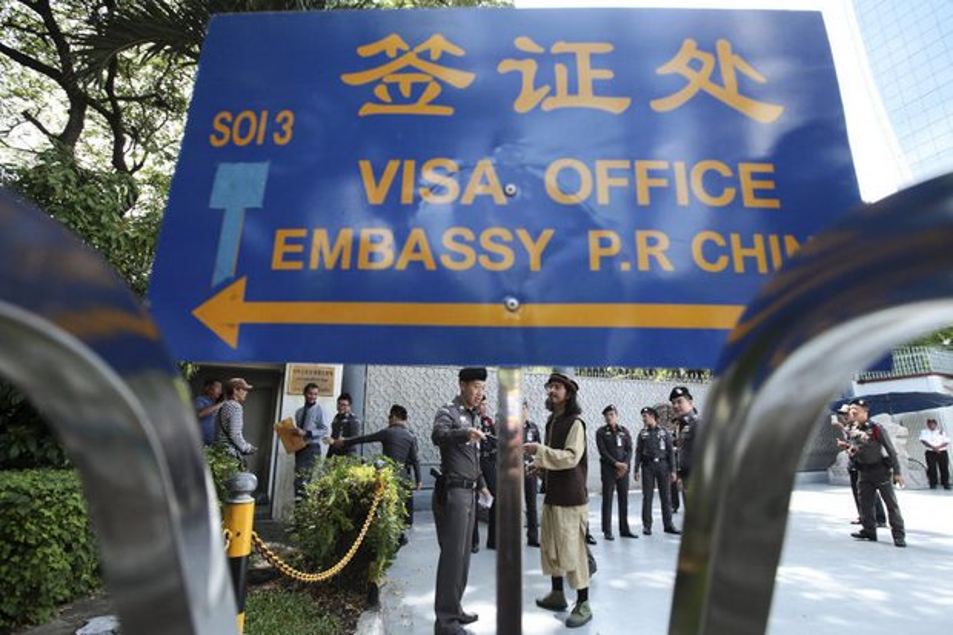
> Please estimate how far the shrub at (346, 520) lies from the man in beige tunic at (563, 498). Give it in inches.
Best guess: 64 in.
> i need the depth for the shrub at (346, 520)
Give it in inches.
184 in.
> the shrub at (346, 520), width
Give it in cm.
Probably around 96 cm.
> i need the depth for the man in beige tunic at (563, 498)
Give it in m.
I'd estimate 4.73 m.
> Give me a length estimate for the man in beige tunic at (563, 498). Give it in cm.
Best guess, 190 cm.
